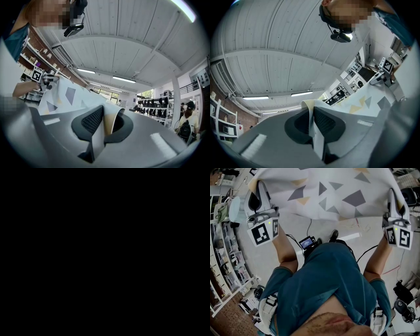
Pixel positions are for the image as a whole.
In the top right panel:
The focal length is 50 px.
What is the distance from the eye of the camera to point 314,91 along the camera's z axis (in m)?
3.405

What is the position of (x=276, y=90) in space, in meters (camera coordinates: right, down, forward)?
(-1.723, 0.317, 1.968)

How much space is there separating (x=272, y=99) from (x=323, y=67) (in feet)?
10.885

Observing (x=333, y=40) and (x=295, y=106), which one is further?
(x=295, y=106)

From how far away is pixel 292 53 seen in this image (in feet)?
3.598

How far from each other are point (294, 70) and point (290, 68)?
192 millimetres

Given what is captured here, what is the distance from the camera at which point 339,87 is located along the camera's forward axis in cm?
239.7

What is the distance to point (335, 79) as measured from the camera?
3211mm

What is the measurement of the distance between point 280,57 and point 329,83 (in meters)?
3.257

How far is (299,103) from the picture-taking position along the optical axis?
418.7cm

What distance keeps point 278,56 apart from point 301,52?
70.7 centimetres

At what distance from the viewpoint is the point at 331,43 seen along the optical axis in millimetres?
1424

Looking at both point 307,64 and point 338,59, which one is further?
point 338,59

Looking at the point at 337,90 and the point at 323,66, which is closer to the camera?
the point at 323,66

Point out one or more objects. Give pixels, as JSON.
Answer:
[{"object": "tablecloth", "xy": [357, 107]}]

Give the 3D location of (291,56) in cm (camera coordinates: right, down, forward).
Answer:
(-57.7, -68.7, 112.0)

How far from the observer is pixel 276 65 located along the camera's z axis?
4.168ft

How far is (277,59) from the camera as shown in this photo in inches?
45.96
